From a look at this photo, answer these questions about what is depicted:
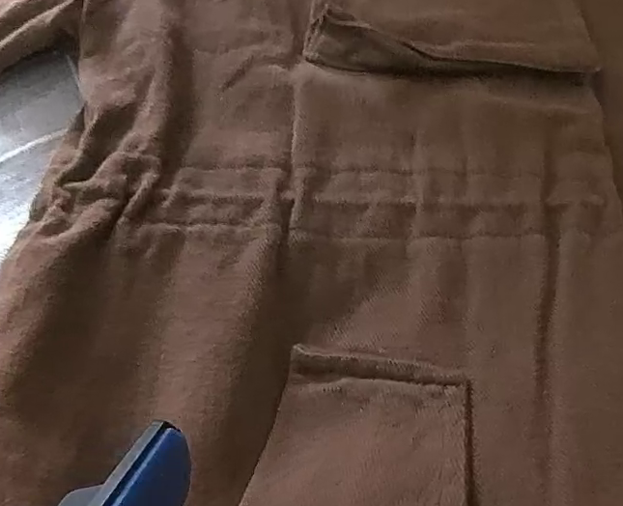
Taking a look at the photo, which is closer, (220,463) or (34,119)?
(220,463)

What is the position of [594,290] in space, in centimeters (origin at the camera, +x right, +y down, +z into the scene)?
(8.6, 1.1, 16.8)

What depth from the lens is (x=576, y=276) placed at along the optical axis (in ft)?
0.562

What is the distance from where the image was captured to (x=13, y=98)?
0.840 feet

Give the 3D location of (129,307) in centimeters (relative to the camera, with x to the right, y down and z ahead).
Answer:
(-5.7, 1.6, 17.8)

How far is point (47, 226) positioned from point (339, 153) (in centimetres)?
10.4

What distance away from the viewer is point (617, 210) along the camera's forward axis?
18.5 centimetres

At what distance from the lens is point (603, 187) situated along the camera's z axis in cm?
19.3

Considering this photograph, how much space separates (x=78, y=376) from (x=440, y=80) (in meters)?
0.172

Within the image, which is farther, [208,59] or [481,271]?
[208,59]

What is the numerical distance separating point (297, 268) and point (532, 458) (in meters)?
0.090

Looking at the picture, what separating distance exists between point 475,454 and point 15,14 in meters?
0.284

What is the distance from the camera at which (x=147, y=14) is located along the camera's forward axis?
243 millimetres

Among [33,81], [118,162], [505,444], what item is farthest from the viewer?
[33,81]

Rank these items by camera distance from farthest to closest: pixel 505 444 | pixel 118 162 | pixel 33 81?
pixel 33 81 > pixel 118 162 > pixel 505 444

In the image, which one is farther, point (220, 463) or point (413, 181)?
point (413, 181)

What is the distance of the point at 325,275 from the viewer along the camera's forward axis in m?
0.186

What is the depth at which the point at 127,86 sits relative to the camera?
0.728ft

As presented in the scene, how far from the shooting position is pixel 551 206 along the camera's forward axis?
0.189 m

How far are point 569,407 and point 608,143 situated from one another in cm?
11.6

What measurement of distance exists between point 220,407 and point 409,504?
0.189 feet

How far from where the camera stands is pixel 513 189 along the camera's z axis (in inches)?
7.69

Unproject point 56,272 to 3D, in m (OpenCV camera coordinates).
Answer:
(-0.079, 0.006, 0.172)
